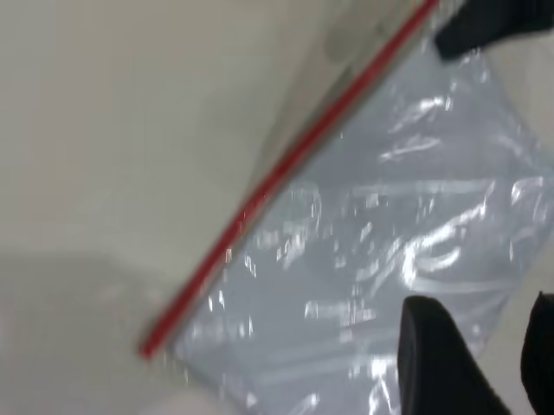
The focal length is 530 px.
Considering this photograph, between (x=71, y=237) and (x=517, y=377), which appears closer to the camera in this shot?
(x=71, y=237)

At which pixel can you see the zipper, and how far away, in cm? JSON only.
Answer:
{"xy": [286, 173], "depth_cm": 39.0}

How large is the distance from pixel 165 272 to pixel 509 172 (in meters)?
0.295

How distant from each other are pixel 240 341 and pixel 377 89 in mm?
217

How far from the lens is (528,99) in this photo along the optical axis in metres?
0.448

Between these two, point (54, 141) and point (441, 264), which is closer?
point (54, 141)

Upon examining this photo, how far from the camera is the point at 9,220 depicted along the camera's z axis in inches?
13.44

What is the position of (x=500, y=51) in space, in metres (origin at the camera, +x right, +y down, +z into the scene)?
(0.179, -0.134, 0.441)

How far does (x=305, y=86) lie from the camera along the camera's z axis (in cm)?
38.5

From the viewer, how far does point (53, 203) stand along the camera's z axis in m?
0.351

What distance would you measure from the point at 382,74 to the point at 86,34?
0.213 m

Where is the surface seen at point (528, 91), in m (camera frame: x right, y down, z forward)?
(0.205, -0.103, 0.448)

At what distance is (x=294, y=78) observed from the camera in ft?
1.253

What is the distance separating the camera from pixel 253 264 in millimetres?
399

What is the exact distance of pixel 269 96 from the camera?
37.7 centimetres

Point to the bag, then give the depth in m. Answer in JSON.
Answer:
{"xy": [389, 233], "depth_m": 0.425}

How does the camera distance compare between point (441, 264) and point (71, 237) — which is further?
point (441, 264)

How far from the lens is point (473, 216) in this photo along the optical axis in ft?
1.460

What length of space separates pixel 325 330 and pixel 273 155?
0.467 ft
